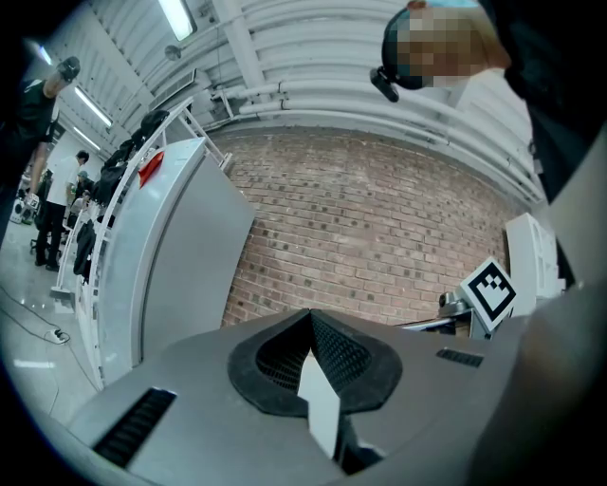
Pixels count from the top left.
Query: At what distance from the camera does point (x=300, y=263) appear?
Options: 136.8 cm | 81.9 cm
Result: 81.9 cm
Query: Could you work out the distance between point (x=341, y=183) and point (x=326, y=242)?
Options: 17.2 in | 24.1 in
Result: 17.2 in
